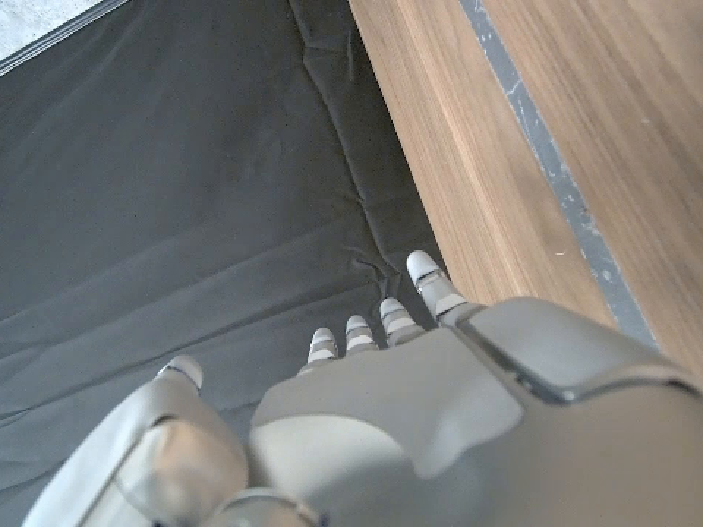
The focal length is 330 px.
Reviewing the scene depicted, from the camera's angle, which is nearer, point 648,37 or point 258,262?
point 648,37

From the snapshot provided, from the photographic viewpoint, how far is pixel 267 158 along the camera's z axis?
1.738 feet

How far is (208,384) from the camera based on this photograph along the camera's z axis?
44.5cm

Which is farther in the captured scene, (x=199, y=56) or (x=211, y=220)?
(x=199, y=56)

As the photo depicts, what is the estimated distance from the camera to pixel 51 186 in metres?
0.566

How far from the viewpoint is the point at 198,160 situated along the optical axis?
54.2cm

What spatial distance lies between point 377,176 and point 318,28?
0.292 meters

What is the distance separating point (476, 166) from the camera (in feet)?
0.971

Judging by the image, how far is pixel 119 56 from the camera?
638 mm

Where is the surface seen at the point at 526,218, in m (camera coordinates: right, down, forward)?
(0.120, -0.029, 0.247)

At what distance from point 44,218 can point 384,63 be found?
649 millimetres

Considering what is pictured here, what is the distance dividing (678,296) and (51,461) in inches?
27.24

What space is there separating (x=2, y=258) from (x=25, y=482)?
1.220 ft

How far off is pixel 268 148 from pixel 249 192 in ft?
0.253

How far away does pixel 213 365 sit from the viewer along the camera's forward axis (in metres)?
0.451

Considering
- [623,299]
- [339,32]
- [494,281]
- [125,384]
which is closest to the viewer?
[623,299]

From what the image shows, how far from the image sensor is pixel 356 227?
1.616 ft

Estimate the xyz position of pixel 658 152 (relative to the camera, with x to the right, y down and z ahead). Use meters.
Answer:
(0.119, -0.040, 0.146)

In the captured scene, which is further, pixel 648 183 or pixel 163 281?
pixel 163 281

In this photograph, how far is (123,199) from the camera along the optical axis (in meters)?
0.538

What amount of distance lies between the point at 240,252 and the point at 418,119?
30.0cm

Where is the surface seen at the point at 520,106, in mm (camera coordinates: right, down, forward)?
(102, -89, 217)

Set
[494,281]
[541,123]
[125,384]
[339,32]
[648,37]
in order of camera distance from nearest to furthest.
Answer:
[648,37], [541,123], [494,281], [125,384], [339,32]
